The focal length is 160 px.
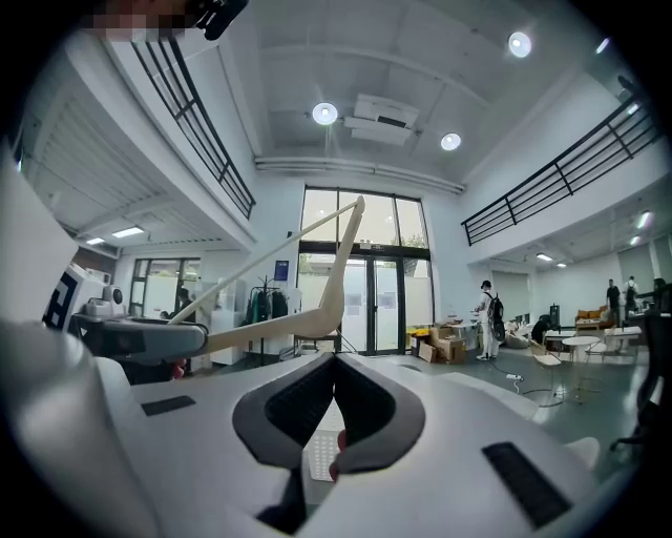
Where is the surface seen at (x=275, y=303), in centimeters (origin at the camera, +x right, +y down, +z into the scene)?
(-110.2, 57.1, 272.0)

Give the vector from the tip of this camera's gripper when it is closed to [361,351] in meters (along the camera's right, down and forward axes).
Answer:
(0.564, 1.739, 3.201)

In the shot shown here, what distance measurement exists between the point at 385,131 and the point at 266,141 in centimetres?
286.0

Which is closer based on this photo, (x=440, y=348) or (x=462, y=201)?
(x=440, y=348)

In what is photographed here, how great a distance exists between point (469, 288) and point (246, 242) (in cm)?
548.4

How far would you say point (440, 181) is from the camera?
3604 mm

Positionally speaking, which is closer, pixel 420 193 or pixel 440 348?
pixel 440 348

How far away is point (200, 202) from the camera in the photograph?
1.512 metres

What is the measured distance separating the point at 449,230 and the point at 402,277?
199.1 cm

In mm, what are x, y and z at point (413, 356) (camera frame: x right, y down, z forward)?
(1759, 1965, 3191)

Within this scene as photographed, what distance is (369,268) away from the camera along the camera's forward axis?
3610 millimetres

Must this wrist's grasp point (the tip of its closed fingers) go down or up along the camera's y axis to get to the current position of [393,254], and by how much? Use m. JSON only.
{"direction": "up", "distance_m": 0.455}

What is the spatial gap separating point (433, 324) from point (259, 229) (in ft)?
15.394

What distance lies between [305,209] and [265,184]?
3.937 feet

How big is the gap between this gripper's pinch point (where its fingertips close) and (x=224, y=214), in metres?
2.793

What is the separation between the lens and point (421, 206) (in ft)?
13.369

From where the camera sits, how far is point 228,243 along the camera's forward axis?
278.6 cm

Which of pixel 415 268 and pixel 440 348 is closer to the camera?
pixel 440 348

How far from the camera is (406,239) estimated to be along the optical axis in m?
3.860

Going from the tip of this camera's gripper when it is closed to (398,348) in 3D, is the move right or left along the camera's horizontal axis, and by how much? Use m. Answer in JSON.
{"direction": "right", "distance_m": 1.470}

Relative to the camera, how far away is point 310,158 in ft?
10.465

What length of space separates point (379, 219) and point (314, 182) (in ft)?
6.228

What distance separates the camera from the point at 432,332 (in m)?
3.228

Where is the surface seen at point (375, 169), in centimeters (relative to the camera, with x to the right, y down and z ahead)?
(96.0, -253.7, 349.3)

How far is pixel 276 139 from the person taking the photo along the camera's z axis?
129.67 inches
